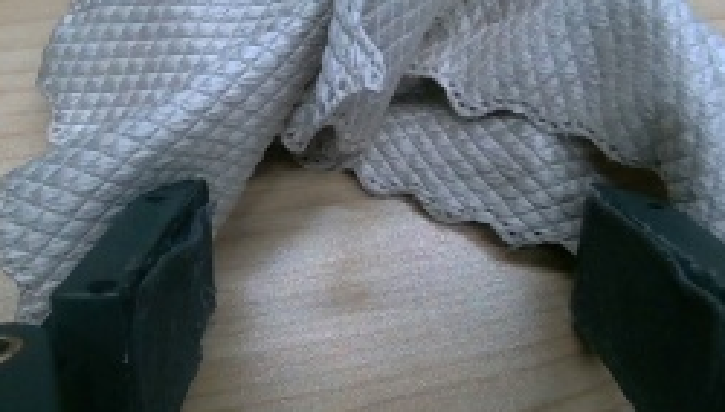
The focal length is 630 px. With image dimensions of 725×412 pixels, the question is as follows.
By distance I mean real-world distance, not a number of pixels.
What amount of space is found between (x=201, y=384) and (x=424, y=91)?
61 millimetres

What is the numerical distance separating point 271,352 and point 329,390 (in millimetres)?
12

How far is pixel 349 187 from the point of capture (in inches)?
4.78

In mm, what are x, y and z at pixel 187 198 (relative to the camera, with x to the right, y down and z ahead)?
(-24, -1, 85)

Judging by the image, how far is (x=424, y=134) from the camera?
0.107m

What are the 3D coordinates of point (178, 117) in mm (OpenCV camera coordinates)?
(-25, -12, 86)

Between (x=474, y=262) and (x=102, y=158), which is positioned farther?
(x=474, y=262)

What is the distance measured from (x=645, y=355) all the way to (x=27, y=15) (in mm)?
139

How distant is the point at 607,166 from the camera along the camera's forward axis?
3.95 inches

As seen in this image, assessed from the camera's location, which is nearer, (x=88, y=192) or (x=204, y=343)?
(x=88, y=192)

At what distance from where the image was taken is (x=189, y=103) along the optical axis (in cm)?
8.6

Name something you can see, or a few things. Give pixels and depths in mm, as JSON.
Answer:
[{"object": "cloth", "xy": [474, 30], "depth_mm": 103}]

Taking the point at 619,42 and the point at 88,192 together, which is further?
the point at 619,42

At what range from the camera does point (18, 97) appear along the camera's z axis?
12.6 cm

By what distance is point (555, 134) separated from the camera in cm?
10.0

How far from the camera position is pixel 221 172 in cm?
9.3

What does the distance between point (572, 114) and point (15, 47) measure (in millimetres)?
115

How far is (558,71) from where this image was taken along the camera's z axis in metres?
0.096
